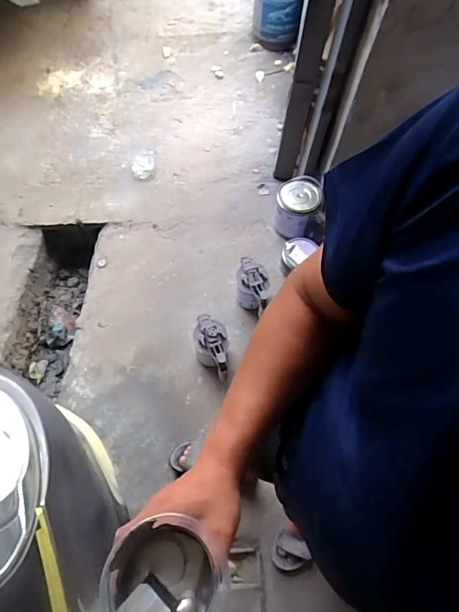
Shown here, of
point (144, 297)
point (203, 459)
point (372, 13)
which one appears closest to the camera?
point (203, 459)

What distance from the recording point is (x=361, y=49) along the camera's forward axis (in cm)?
118.3

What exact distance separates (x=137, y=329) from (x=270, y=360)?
43.81 inches

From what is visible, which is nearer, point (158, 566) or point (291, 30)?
point (158, 566)

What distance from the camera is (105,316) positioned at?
1498mm

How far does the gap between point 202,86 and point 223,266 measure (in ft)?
4.06

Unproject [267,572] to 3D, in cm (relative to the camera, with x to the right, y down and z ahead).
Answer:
(10.4, 72.3, 118.0)

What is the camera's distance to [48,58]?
2.25 meters

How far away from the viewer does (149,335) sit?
147.8 cm

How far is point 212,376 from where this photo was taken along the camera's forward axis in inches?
56.59

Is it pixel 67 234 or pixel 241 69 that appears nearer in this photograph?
pixel 67 234

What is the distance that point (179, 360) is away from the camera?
144.5cm

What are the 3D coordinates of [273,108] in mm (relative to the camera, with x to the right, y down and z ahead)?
(236, -1052, 2312)

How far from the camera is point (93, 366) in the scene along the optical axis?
1.41 meters

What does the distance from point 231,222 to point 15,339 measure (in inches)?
35.20

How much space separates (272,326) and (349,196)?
147 mm

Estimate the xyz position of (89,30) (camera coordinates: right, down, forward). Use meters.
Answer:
(-0.763, -1.501, 2.367)

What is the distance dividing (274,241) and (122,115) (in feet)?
3.31

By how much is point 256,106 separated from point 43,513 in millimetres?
2201

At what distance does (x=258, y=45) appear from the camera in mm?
2502

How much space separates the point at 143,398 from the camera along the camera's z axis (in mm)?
1367

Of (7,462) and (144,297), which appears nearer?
(7,462)

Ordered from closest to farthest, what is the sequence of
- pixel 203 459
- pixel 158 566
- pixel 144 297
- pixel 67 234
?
pixel 158 566 < pixel 203 459 < pixel 144 297 < pixel 67 234
